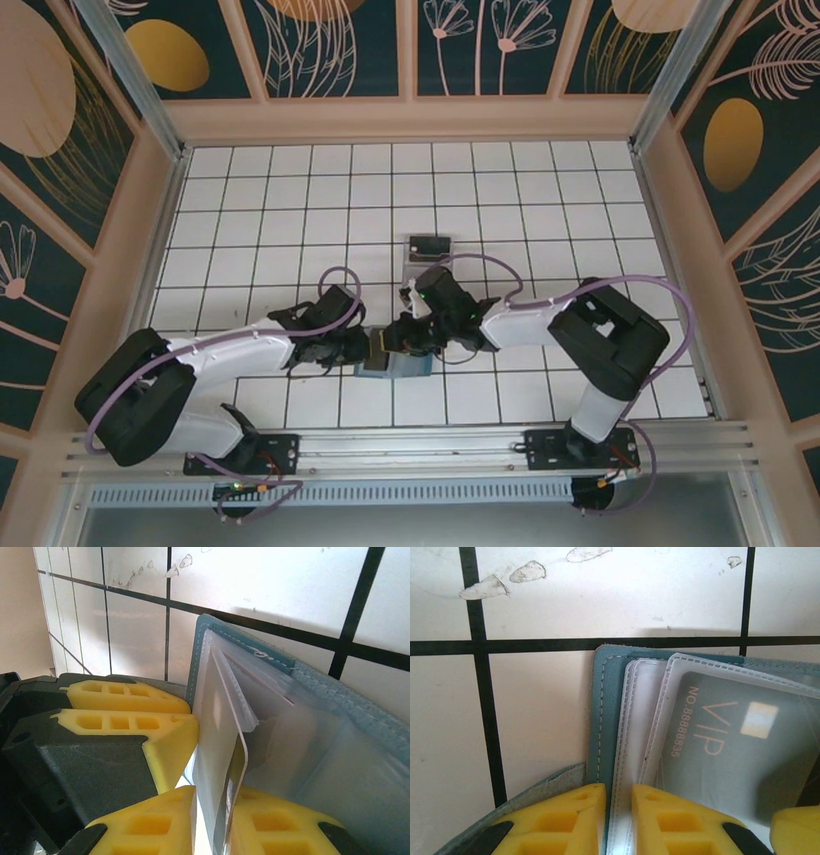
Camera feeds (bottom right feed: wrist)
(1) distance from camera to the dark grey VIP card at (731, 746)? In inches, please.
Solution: The depth of the dark grey VIP card at (731, 746) is 4.1in.
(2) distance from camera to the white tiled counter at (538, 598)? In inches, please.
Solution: The depth of the white tiled counter at (538, 598) is 3.0in.
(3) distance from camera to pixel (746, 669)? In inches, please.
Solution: The depth of pixel (746, 669) is 3.9in.
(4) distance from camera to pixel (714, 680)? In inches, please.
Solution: The depth of pixel (714, 680) is 3.8in.
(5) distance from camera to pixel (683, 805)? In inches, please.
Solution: The depth of pixel (683, 805) is 2.8in.
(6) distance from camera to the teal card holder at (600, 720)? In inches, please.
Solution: The depth of the teal card holder at (600, 720) is 3.5in.
